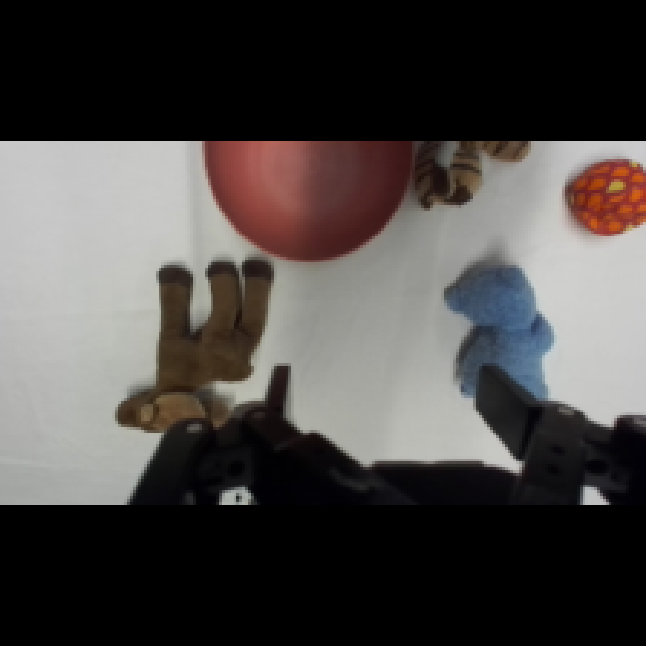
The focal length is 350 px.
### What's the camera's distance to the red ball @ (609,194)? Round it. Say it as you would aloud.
twelve inches

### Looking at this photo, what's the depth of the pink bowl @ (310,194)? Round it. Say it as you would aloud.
fourteen inches

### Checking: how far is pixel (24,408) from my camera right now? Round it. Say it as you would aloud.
eighteen inches

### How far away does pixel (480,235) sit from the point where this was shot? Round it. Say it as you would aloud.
fourteen inches

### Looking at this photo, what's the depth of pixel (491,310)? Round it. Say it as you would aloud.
thirteen inches

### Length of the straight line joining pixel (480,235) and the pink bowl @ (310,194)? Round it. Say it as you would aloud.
seven inches

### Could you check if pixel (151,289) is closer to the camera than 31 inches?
yes

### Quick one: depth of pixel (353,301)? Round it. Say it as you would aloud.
sixteen inches

